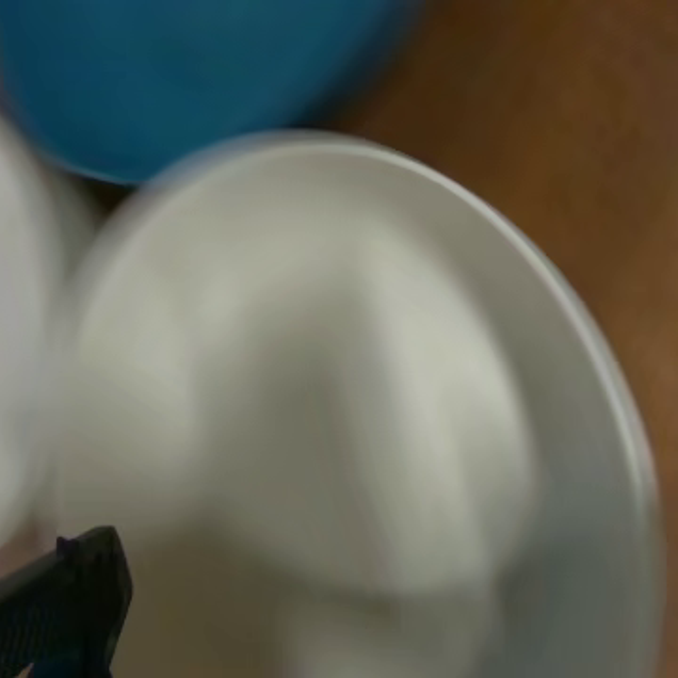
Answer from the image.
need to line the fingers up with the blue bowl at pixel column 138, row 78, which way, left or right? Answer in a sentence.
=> Pretty sure it's left.
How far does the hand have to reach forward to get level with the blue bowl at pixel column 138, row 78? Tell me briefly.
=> About 7.7 in.
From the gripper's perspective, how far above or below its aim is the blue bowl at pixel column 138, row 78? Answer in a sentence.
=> You need 2.5 in up.
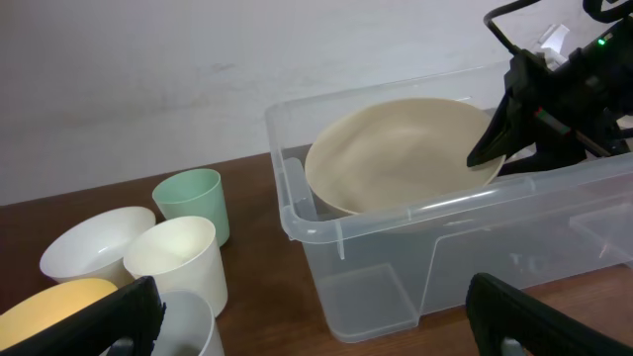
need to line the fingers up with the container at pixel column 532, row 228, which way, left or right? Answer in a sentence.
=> Pretty sure it's right.
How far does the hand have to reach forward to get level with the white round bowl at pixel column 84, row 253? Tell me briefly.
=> About 9.6 in.
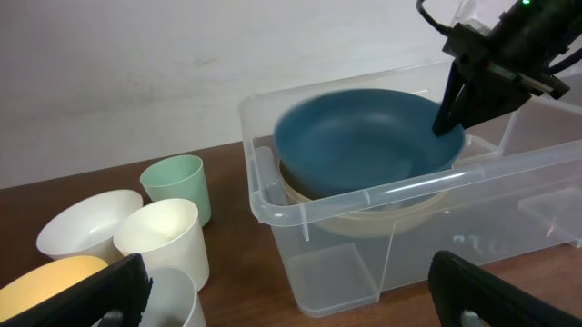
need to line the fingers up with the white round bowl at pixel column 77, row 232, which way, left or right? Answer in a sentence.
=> Pretty sure it's left.
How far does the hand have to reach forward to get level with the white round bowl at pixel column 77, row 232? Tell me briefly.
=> About 9.6 in.
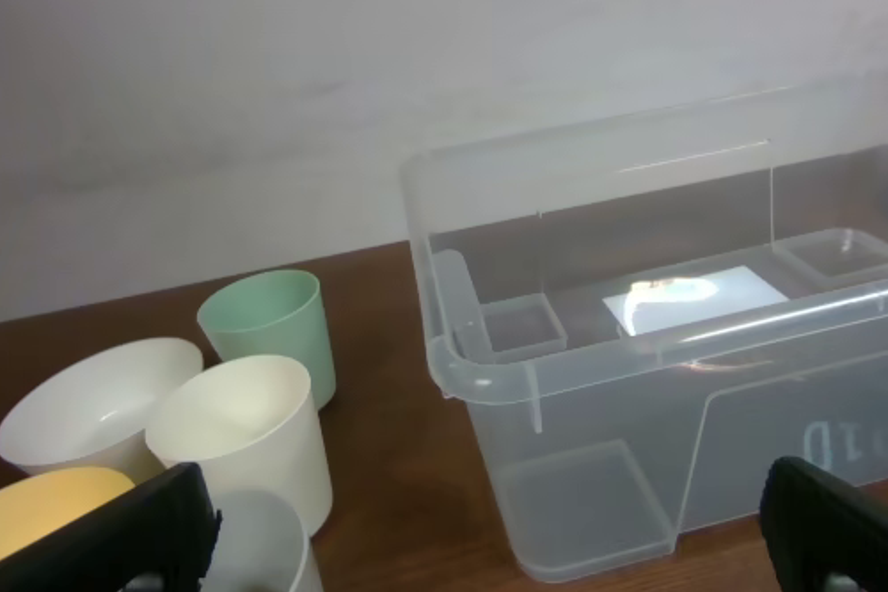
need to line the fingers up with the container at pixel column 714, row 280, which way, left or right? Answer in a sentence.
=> Pretty sure it's right.
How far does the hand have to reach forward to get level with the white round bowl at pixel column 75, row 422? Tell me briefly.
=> About 9.6 in.
